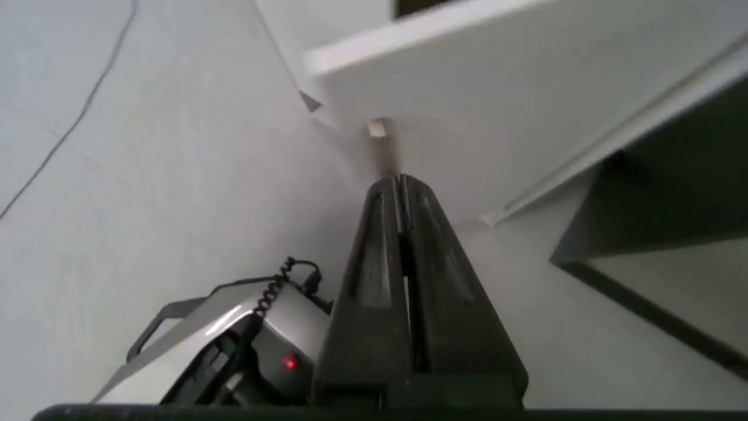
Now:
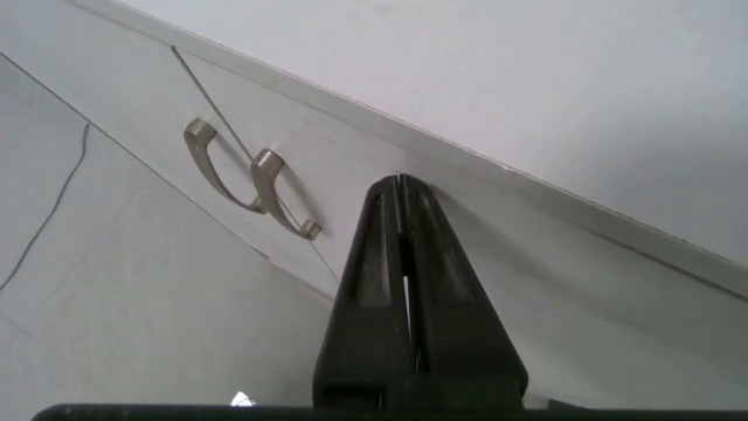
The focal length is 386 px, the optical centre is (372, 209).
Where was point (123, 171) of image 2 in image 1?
[174, 27]
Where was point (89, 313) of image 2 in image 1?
[151, 152]
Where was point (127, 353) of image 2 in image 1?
[186, 187]
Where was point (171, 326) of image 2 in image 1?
[223, 168]
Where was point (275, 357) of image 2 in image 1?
[315, 199]
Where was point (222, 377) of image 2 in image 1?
[269, 212]
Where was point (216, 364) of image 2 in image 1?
[264, 201]
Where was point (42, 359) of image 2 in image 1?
[115, 186]
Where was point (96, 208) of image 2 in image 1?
[151, 61]
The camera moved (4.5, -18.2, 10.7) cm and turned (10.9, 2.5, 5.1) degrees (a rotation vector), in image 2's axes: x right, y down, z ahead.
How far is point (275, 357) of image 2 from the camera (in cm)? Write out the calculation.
Same point in image 1: (315, 199)
Lens distortion: small
With the camera's turn undone = (315, 199) rotated by (-10.9, -2.5, -5.1) degrees = (299, 279)
Disparity in y = 279 - 357 = -78 px
Pixels from centre = 279 - 209 = 70 px
Depth = (focal length × move down - pixels from centre × move ahead) / disparity = (386 × (-18.2) - 70 × 10.7) / (-78) = (-7025.2 - 749) / (-78) = -7774.2 / (-78) = 99.7 cm
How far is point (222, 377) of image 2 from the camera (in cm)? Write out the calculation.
Same point in image 1: (269, 212)
Lens distortion: small
With the camera's turn undone = (269, 212) rotated by (-10.9, -2.5, -5.1) degrees = (252, 297)
Disparity in y = 297 - 377 = -80 px
Pixels from centre = 297 - 209 = 88 px
Depth = (focal length × move down - pixels from centre × move ahead) / disparity = (386 × (-18.2) - 88 × 10.7) / (-80) = (-7025.2 - 941.6) / (-80) = -7966.8 / (-80) = 99.6 cm
